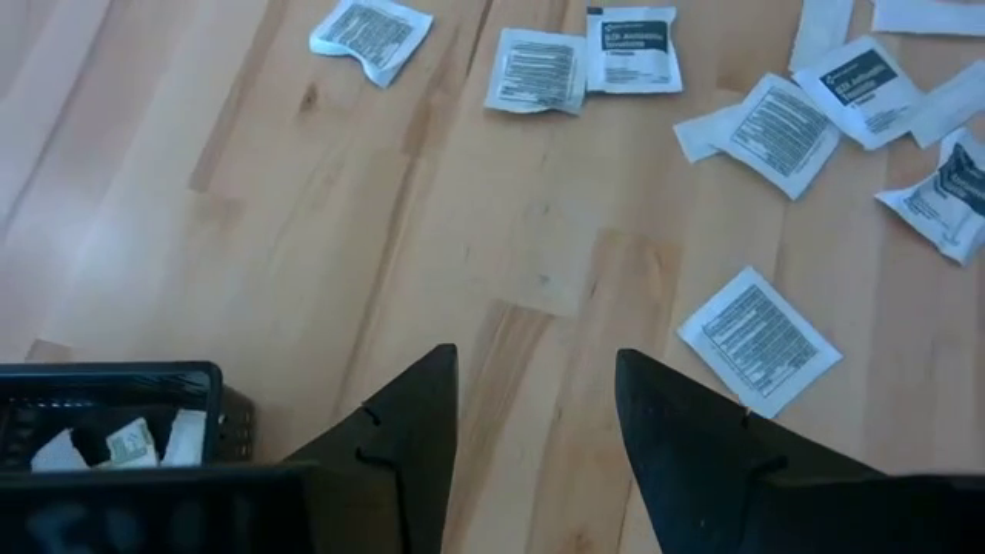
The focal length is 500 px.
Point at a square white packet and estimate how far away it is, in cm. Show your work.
Location: (634, 68)
Edge pixels: (587, 50), (674, 50)
Span in pixels = 674 - 587 = 87 px
Physical span ≈ 4.7 cm
Distance = focal length × physical span / span in pixels = 500 × 4.7 / 87 = 27.0 cm
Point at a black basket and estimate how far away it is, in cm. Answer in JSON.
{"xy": [59, 397], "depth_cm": 22.1}
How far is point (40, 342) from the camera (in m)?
0.252
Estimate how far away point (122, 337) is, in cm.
25.0
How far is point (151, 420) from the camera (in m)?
0.234
